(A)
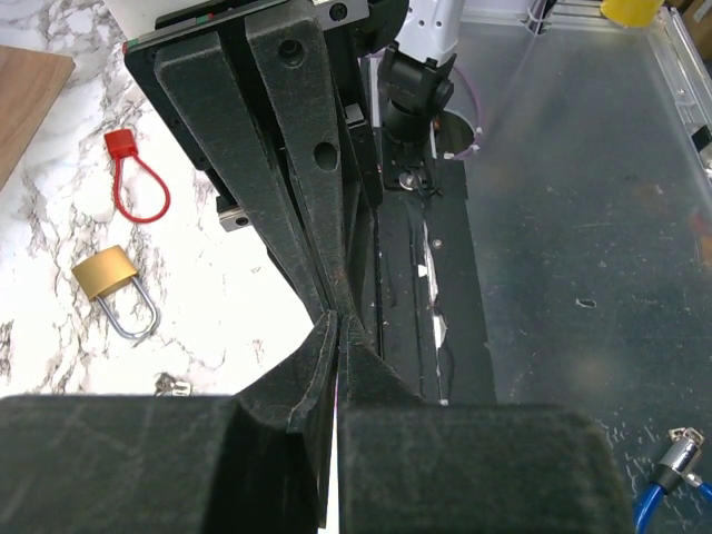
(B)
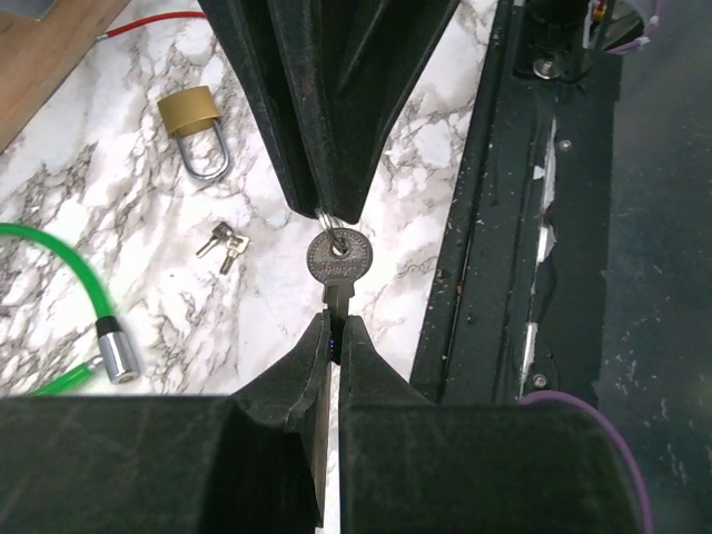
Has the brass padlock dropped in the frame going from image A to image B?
No.
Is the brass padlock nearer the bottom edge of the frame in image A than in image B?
Yes.
